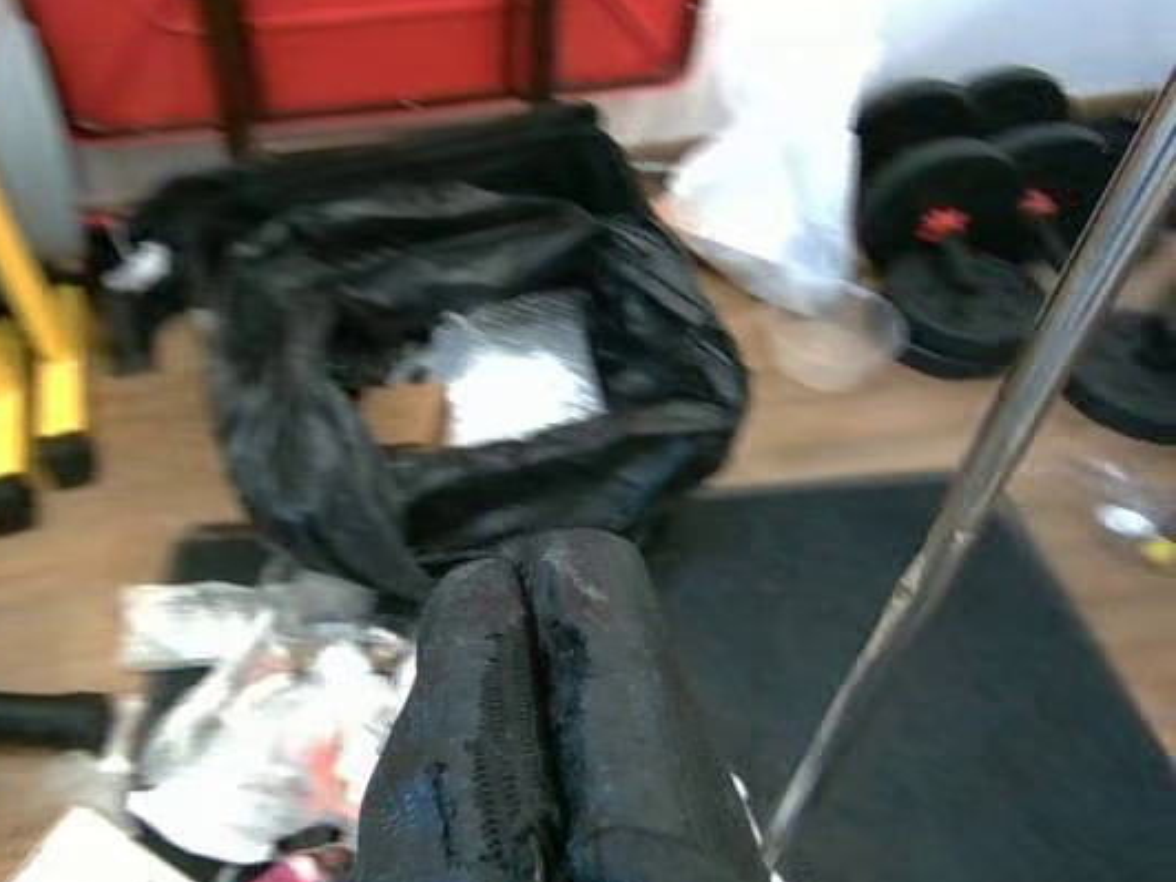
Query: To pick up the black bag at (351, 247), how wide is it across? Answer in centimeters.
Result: ~48.9 cm
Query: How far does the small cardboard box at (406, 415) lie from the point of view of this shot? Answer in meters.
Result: ~0.893 m
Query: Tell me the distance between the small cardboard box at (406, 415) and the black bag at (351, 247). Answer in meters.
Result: ~0.203 m
